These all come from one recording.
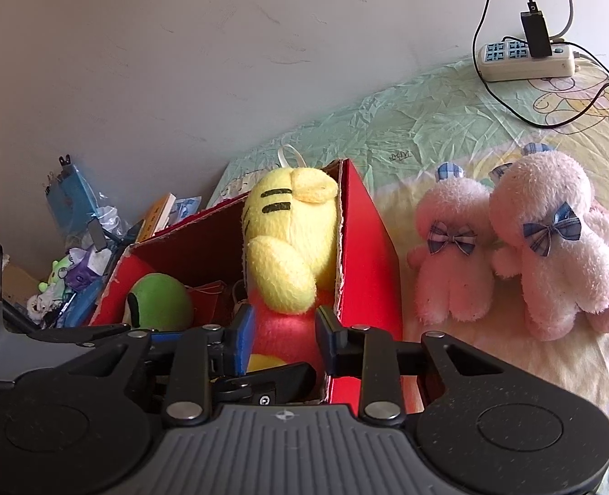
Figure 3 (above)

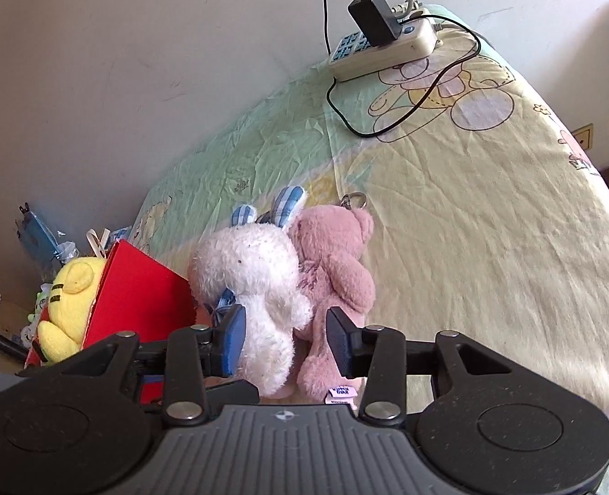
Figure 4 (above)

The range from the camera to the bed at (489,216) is 8.6 inches.
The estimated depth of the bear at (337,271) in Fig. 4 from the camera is 9.1 inches.
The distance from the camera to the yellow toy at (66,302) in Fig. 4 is 9.7 inches.
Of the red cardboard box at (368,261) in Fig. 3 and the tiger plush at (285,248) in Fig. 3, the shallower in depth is the tiger plush.
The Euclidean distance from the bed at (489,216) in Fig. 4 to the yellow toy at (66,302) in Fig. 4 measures 13.9 inches.
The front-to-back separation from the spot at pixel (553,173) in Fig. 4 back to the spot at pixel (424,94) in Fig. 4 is 5.3 inches.
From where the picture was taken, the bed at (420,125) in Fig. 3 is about 18.1 inches away.
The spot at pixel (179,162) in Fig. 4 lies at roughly 29.0 inches from the camera.
